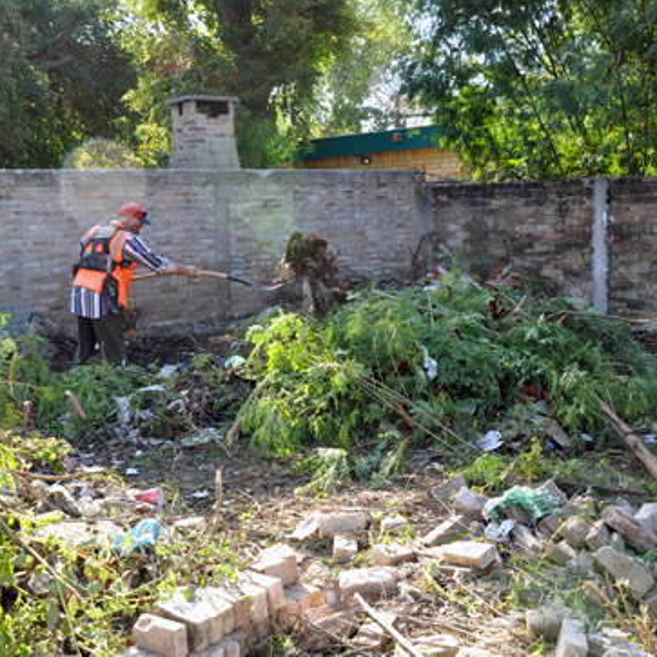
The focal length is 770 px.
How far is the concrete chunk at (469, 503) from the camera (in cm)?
416.0
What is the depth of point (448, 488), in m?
4.44
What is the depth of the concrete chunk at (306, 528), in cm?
410.5
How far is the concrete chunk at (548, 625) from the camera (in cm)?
310.9
